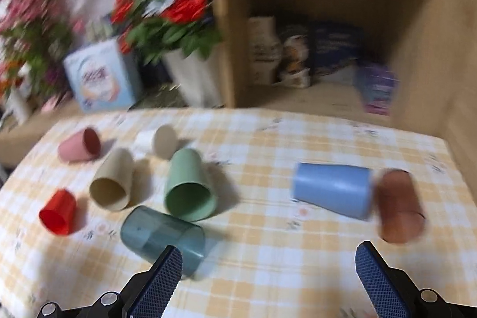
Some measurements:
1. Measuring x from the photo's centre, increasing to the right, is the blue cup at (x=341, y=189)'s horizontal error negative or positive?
positive
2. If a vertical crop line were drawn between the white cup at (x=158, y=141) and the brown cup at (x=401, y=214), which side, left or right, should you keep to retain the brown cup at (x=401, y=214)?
right
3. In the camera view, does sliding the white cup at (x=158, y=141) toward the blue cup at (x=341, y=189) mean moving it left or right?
right
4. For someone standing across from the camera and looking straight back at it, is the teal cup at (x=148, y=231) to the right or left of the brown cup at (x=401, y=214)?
right
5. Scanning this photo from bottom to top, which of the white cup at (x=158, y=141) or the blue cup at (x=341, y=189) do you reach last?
the white cup
